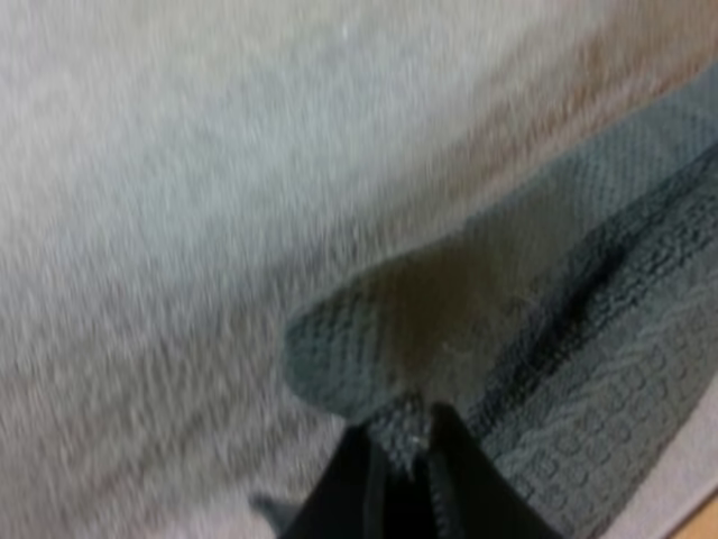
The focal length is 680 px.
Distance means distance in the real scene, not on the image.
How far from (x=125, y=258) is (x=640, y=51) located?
0.331 m

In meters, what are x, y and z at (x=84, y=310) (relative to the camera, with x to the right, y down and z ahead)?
(-0.152, 0.015, 0.364)

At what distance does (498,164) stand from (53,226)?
0.251m

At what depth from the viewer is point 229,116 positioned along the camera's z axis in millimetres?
388

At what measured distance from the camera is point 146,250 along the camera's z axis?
0.372 metres

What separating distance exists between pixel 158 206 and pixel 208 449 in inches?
5.29

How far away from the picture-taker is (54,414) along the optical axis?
0.356 metres

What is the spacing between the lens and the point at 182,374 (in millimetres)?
367

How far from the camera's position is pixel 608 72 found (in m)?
0.422

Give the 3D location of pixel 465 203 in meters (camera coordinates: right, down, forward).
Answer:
(0.054, -0.045, 0.397)

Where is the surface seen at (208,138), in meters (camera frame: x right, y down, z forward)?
(-0.092, -0.080, 0.385)

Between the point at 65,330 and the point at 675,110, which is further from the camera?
the point at 675,110

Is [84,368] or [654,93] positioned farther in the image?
[654,93]

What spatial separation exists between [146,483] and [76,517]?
1.46 inches

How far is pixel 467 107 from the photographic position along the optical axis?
407 millimetres

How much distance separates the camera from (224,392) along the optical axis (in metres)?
0.368

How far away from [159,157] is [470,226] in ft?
0.574

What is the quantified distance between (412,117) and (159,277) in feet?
0.559

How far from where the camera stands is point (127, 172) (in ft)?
1.236

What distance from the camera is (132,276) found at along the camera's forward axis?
0.370 meters

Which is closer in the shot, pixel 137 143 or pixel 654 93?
pixel 137 143
